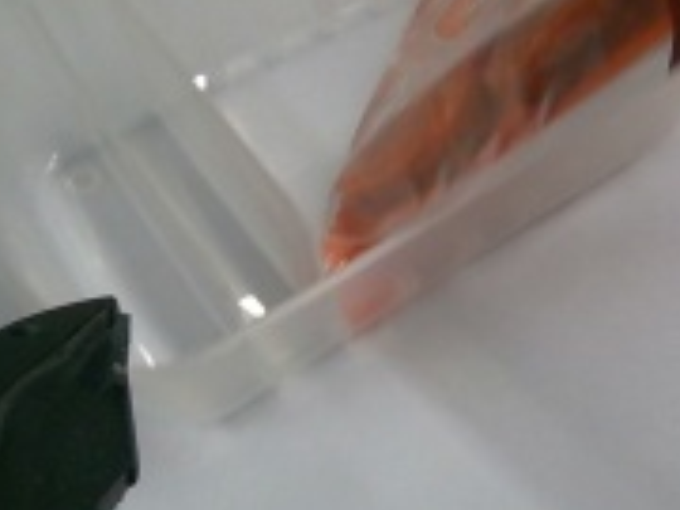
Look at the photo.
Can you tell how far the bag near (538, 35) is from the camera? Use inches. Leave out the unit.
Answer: 7.4
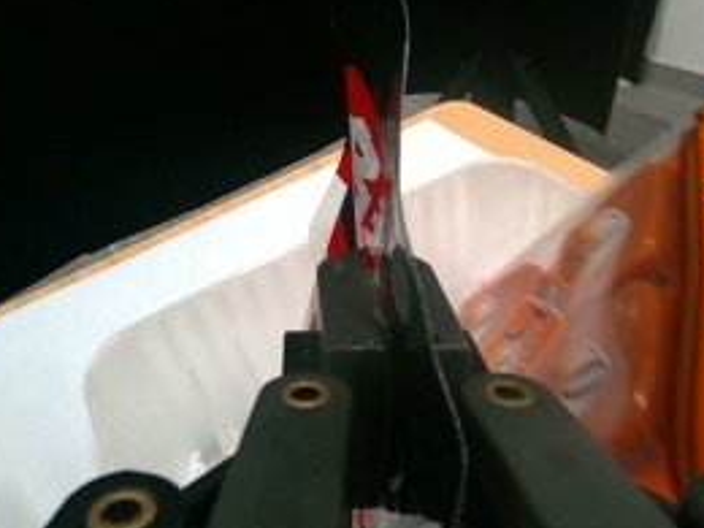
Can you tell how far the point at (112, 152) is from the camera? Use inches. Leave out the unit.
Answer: 42.9
